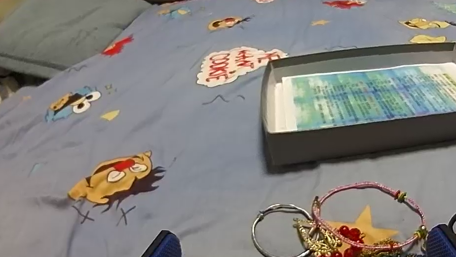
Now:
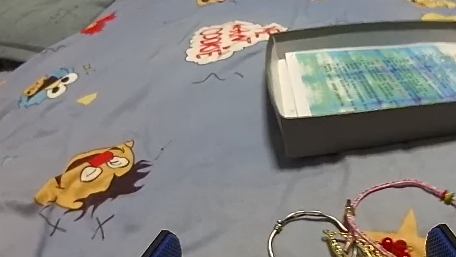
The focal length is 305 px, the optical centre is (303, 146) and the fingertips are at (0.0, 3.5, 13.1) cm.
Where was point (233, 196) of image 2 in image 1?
[229, 196]
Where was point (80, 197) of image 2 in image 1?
[106, 194]
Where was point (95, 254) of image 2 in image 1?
[117, 240]
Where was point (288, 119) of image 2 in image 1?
[274, 134]
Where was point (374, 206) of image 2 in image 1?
[338, 203]
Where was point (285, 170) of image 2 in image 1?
[271, 175]
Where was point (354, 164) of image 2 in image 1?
[326, 170]
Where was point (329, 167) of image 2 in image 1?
[307, 173]
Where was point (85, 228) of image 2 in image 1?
[111, 217]
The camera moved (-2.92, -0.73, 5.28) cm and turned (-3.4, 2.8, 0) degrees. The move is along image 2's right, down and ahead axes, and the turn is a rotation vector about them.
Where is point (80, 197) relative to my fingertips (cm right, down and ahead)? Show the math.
Same point in image 1: (106, 194)
Lens distortion: significant, but it mostly cancels in the depth
Corrected for the turn = (106, 194) rotated by (3.4, -2.8, 0) degrees = (86, 177)
Shift in y = 177 - 197 = -20 px
Pixels from centre = 177 - 146 = 31 px
Depth = (focal length · move down - pixels from centre · move ahead) / shift = (305 · (-0.73) - 31 · 5.28) / (-20) = (-222.65 - 163.68) / (-20) = -386.33 / (-20) = 19.3 cm
Right of the camera ≈ -17.9 cm
Down from the camera ≈ 4.1 cm
From the fingertips = (right, down, depth) - fingertips = (-17.9, 4.1, 19.3) - (0.0, 3.5, 13.1) = (-17.9, 0.6, 6.2) cm
Between the fingers? no
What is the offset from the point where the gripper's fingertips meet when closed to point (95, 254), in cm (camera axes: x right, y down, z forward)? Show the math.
Same point in image 1: (117, 240)
Lens distortion: too large to triangulate
Depth by eye ≈ 15.6 cm
Right of the camera ≈ -13.6 cm
Down from the camera ≈ 7.1 cm
From the fingertips = (right, down, depth) - fingertips = (-13.6, 7.1, 15.6) - (0.0, 3.5, 13.1) = (-13.6, 3.6, 2.5) cm
Between the fingers? no
